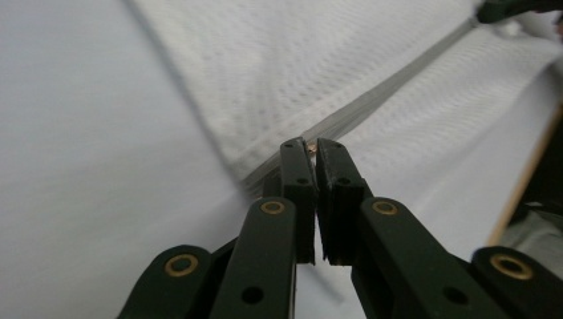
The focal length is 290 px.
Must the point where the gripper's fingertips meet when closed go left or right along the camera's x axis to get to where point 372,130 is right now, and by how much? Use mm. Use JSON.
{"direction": "right", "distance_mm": 45}

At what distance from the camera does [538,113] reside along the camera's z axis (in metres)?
0.287

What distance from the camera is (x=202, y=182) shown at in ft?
0.412

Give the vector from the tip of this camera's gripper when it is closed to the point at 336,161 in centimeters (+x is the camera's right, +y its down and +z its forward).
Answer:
(0.8, -0.1, -2.0)

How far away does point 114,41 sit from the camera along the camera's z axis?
0.116 meters

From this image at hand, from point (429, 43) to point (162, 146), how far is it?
0.204m

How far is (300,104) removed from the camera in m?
0.153

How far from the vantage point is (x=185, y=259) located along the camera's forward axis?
0.197 ft

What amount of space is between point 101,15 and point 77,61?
0.072ft

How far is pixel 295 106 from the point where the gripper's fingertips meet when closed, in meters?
0.049

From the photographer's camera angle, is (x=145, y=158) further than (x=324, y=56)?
No

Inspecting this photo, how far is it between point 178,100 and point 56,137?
4.6cm

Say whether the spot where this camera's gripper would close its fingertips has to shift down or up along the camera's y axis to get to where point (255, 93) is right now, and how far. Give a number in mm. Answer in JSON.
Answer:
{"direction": "up", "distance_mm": 35}

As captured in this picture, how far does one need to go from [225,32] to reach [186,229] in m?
0.093

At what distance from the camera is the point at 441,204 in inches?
7.89

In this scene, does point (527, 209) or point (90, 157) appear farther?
point (527, 209)

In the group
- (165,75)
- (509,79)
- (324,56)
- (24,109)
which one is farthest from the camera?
(509,79)

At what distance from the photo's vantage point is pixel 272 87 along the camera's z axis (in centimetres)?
14.6

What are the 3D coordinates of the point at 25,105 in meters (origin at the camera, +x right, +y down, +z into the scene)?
(-0.090, -0.019, 0.101)

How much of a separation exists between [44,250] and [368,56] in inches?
7.46

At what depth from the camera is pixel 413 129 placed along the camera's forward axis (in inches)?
7.43

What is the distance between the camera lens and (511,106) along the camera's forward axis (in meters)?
0.260

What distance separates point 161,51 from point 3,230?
3.39 inches

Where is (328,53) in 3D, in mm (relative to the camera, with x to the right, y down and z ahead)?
(28, -62, 169)

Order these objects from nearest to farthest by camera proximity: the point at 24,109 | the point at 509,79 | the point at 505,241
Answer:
the point at 24,109, the point at 509,79, the point at 505,241

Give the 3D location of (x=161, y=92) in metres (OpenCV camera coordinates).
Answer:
(-0.051, -0.029, 0.122)

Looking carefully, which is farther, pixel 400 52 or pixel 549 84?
pixel 549 84
